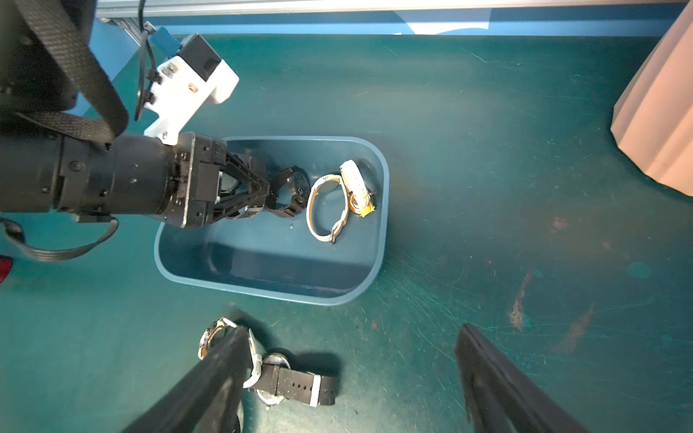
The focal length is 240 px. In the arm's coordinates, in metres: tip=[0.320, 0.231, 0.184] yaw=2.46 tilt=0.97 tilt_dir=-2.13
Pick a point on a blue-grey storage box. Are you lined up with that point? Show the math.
Blue-grey storage box: pixel (261, 256)
Going straight down, the gripper lands at: (375, 348)
Error right in the picture ≈ -0.136 m
Error up in the picture ≈ 0.093 m
Picture right, in the arm's axes = (cos(yaw), sin(yaw)) = (cos(2.46), sin(2.46)) = (-0.777, 0.630)
Picture up, in the arm's axes = (-sin(yaw), cos(yaw)) = (-0.630, -0.777)
Move = error right × picture right + error up × picture up = -0.136 × (-0.777, 0.630) + 0.093 × (-0.630, -0.777) = (0.047, -0.158) m
New position = tip + move = (0.320, 0.231) + (0.047, -0.158) = (0.367, 0.073) m
Distance to move = √(0.047² + (-0.158)²) = 0.165 m
Lined up (within 0.02 m)? 0.165 ≥ 0.02, so no
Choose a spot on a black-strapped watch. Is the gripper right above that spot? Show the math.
Black-strapped watch: pixel (292, 178)
Going straight down, the gripper lands at: (375, 348)
Error right in the picture ≈ -0.088 m
Error up in the picture ≈ 0.169 m
Picture right, in the arm's axes = (cos(yaw), sin(yaw)) = (cos(2.46), sin(2.46)) = (-0.777, 0.630)
Picture up, in the arm's axes = (-sin(yaw), cos(yaw)) = (-0.630, -0.777)
Move = error right × picture right + error up × picture up = -0.088 × (-0.777, 0.630) + 0.169 × (-0.630, -0.777) = (-0.038, -0.187) m
New position = tip + move = (0.320, 0.231) + (-0.038, -0.187) = (0.282, 0.044) m
Distance to move = √((-0.038)² + (-0.187)²) = 0.191 m
Lined up (within 0.02 m)? 0.191 ≥ 0.02, so no
